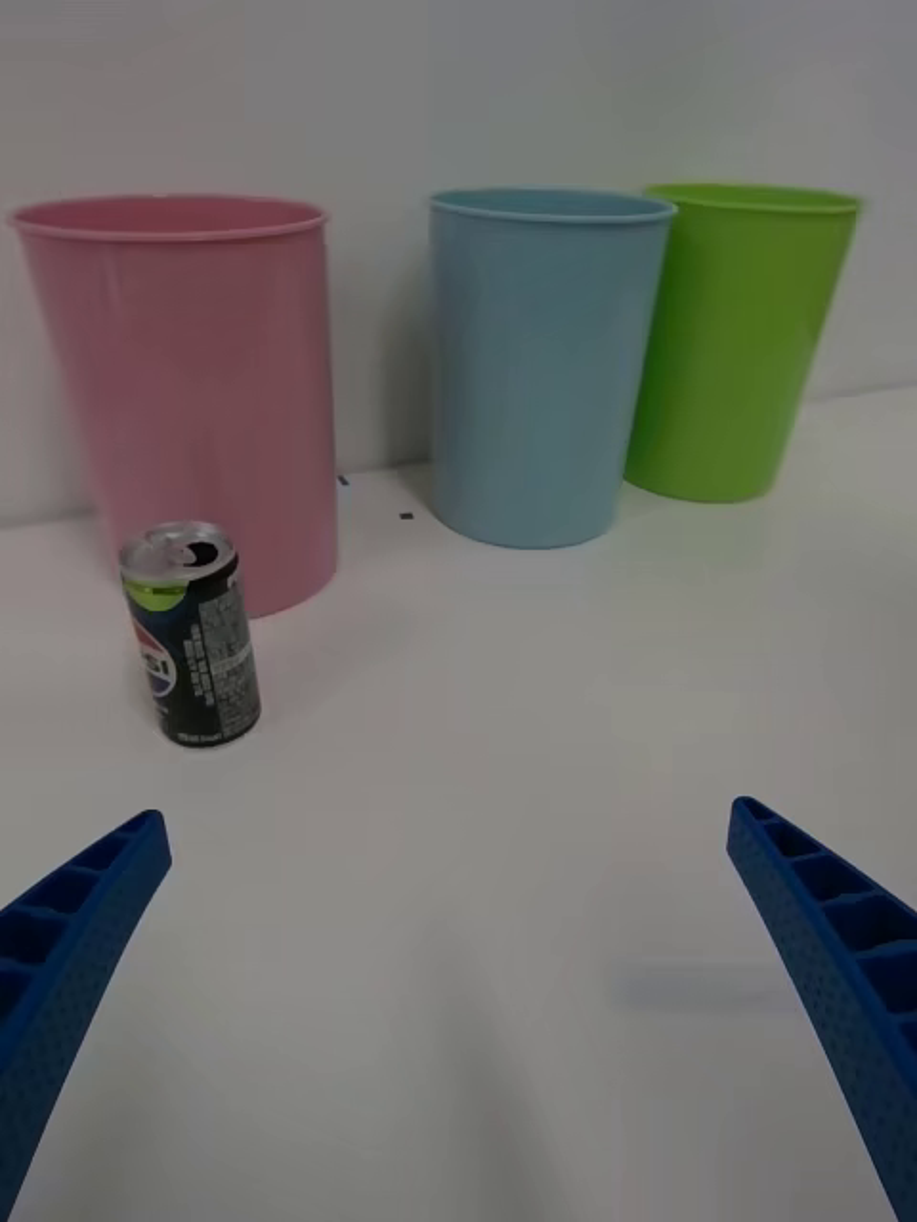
estimated 3D distance, the bright green bin located at (740, 338) to the small dark grey aluminum can located at (191, 636) - 45 cm
estimated depth of the pink bin located at (180, 390) - 39 cm
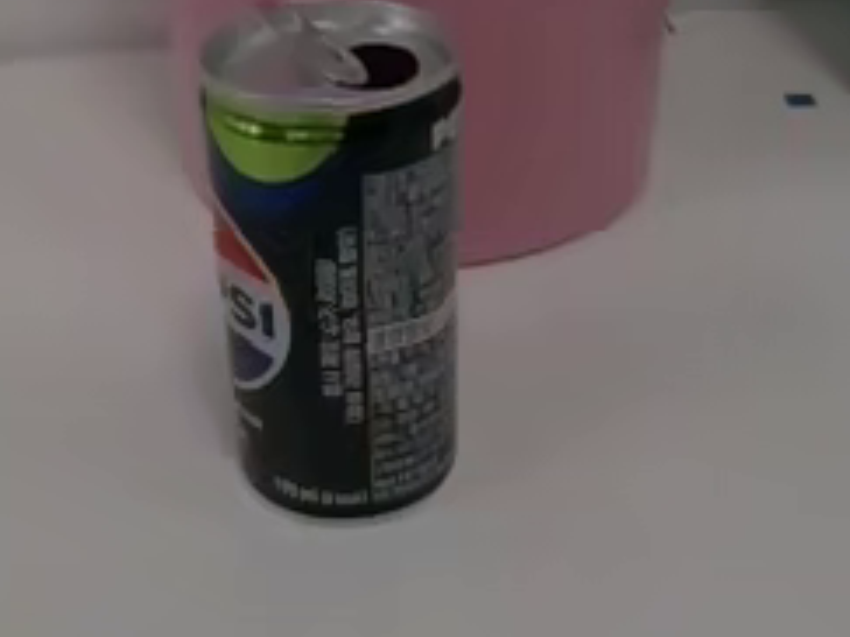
estimated depth of the aluminum can located at (337, 264) - 27 cm
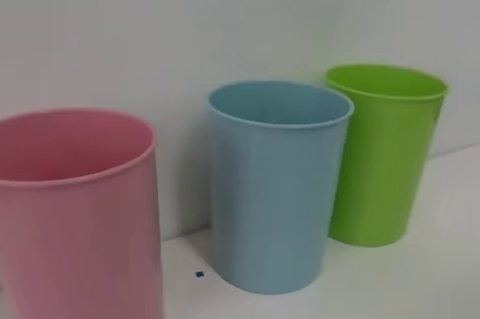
estimated depth of the bright green bin located at (383, 154) - 58 cm
